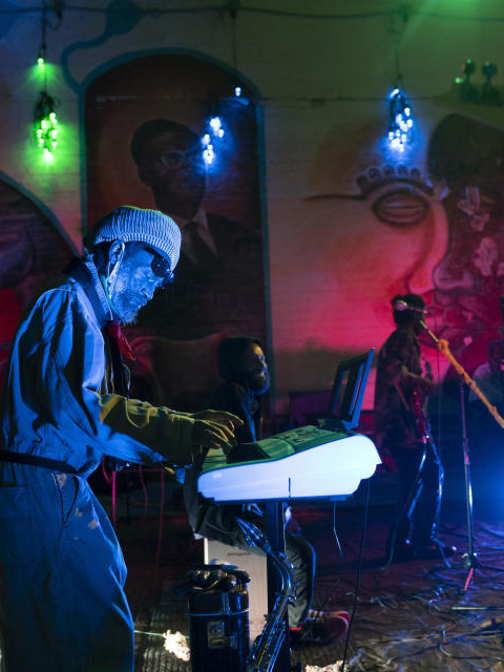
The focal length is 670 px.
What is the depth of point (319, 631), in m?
3.938
